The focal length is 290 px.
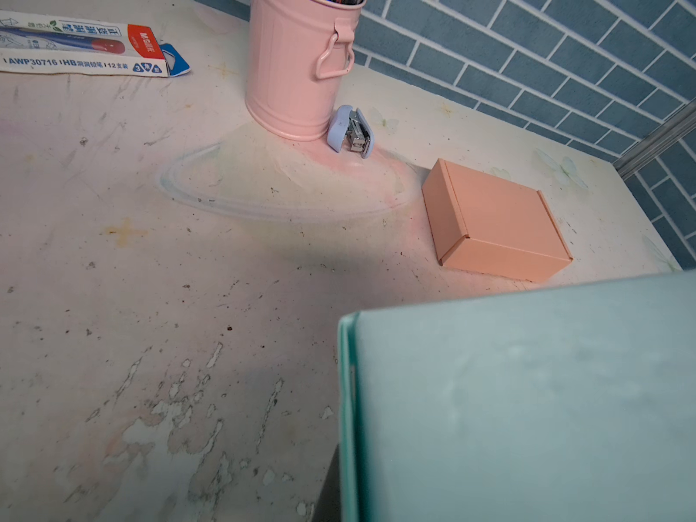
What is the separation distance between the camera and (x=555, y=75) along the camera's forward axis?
523 mm

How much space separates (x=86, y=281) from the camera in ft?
0.634

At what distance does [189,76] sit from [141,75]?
42 millimetres

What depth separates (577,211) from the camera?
1.579ft

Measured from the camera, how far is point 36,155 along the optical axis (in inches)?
8.95

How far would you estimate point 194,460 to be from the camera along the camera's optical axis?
0.531 ft

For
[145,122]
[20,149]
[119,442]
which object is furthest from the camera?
[145,122]

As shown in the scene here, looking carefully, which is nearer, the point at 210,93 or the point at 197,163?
the point at 197,163

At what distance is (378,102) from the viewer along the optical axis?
1.402 feet

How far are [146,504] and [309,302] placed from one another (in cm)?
14.3

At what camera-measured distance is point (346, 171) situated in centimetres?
33.0

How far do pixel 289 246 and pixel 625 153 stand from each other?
842 mm

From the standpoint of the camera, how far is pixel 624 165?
0.681 metres

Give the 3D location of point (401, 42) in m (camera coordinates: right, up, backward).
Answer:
(0.084, 0.310, -0.474)

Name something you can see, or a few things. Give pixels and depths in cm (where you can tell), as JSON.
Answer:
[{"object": "stapler", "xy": [350, 131], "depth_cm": 34.1}, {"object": "pencil carton", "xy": [57, 45], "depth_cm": 26.6}, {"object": "teal paper box", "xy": [563, 397]}]

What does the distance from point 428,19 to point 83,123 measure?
0.447 meters

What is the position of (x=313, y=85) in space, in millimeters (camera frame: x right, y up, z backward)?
(-31, 149, -286)

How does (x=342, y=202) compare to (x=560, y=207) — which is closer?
(x=342, y=202)
